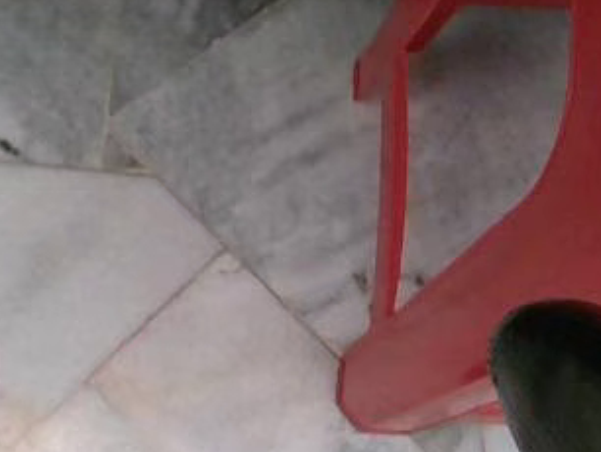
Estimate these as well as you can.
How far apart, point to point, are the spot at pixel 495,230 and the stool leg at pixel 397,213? 19.3 centimetres
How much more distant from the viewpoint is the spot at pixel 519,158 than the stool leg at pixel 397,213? 14.6 centimetres
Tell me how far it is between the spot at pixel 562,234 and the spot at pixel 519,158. 41.3 centimetres
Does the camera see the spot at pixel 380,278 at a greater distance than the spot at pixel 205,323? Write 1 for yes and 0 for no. 0
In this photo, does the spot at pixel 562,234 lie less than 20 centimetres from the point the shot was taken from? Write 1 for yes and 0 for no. 0
